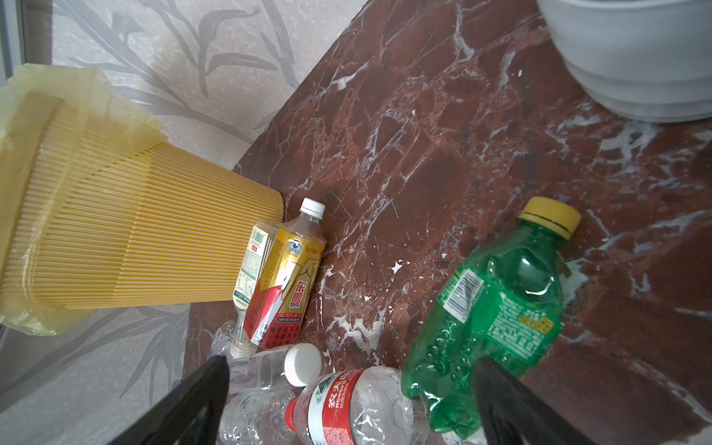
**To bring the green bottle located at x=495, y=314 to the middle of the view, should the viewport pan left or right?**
right

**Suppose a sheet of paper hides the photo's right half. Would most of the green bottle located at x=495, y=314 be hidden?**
yes

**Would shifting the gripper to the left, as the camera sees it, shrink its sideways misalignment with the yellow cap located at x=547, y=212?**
no

